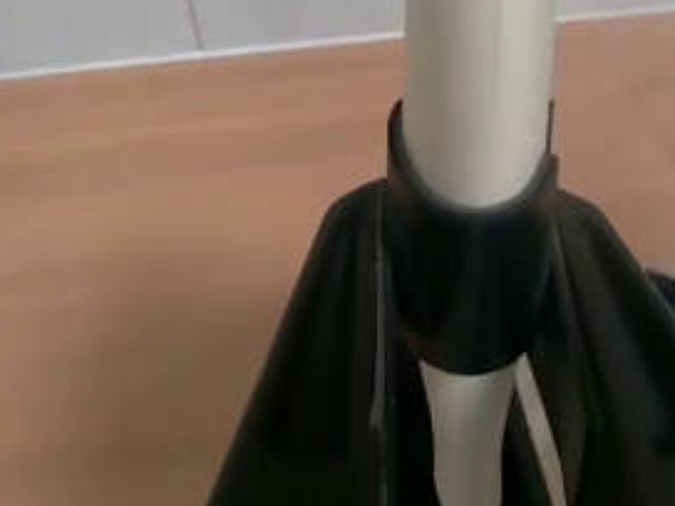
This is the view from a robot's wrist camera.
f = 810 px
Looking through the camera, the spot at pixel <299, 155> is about 0.55 m away.
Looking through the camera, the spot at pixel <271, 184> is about 0.53 m away.
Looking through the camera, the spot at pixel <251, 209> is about 0.51 m away.
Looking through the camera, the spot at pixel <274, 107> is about 0.59 m away.
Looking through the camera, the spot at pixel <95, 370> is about 0.43 m away.
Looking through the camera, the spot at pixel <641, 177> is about 0.49 m away.
